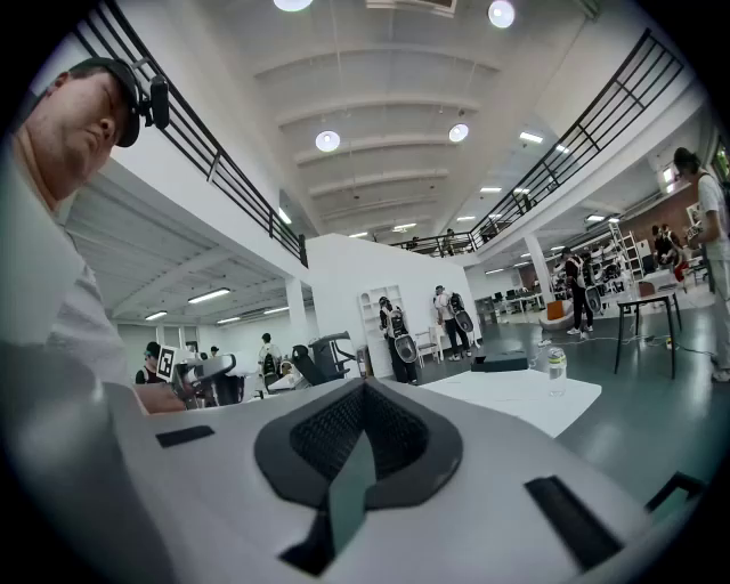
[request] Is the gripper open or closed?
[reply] The gripper looks slightly open, with a gap between its dark jaws.
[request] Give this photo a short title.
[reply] People working in a large, bright hall
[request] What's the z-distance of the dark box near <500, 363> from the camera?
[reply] Close to 0.75 m.
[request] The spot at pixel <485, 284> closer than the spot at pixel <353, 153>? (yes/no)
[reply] No
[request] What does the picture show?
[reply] A fisheye view from a gripper shows a person in a dark cap leaning in at the left, with several people, some wearing backpacks, standing around a large white hall with railed upper balconies.
